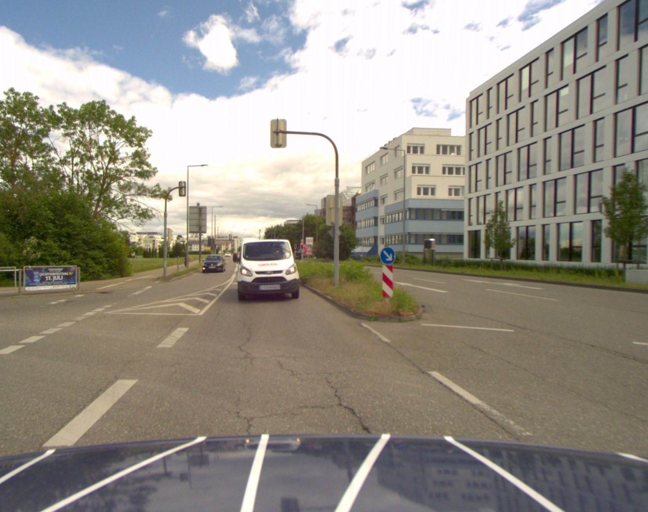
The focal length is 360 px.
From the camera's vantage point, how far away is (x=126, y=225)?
29614mm

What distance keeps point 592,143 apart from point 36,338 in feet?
113

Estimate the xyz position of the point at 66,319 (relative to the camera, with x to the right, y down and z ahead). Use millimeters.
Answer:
(-6796, 1664, 8375)

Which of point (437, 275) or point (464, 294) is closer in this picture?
point (464, 294)

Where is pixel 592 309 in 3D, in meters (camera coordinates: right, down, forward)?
(6.70, 1.39, 10.52)

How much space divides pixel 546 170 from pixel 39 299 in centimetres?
3619

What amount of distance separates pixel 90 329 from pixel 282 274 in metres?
5.68

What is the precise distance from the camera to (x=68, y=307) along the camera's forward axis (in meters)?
10.3

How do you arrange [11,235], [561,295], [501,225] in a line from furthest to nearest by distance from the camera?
[501,225], [11,235], [561,295]

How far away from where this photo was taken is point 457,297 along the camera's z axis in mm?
12658

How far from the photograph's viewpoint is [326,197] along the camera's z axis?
13.4 metres

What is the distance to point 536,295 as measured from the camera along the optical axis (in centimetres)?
1320

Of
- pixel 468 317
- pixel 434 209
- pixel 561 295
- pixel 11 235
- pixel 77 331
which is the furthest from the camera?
pixel 434 209

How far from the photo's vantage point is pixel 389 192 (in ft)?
215

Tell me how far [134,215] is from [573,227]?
117ft

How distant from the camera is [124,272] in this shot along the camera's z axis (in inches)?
989

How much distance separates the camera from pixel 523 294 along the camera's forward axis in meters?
13.3

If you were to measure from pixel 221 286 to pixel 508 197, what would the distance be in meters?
30.1

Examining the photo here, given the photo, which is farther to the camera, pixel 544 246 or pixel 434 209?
pixel 434 209

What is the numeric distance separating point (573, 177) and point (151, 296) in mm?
31147

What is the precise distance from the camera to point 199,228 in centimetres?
4392

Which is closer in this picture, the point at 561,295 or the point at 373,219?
the point at 561,295

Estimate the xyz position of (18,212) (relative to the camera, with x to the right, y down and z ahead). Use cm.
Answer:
(-1781, -251, 1802)
